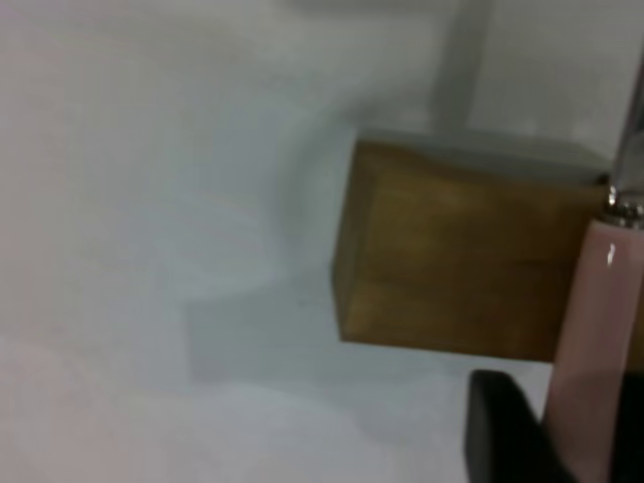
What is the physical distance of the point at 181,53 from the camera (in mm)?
129

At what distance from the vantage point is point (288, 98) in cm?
13.4

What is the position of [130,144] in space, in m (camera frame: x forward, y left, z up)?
(0.136, 0.041, 0.023)

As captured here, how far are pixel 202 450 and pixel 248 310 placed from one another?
4.4 cm

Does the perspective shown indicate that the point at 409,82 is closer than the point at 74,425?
Yes

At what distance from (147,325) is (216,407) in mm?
29

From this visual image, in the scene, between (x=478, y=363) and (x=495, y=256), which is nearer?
(x=495, y=256)

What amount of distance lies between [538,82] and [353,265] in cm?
5.9

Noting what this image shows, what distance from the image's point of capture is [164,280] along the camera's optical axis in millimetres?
148

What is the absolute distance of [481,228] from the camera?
11.7cm

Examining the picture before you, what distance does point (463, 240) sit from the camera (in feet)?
0.385

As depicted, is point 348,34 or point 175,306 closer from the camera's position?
point 348,34

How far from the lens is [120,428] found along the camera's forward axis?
0.163 metres

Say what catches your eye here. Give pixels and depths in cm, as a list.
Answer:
- pink spoon (594, 352): 11.0 cm

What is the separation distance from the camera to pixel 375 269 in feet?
0.389

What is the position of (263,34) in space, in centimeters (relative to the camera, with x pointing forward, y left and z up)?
(12.8, 1.1, 4.4)

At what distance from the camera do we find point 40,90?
5.14 inches
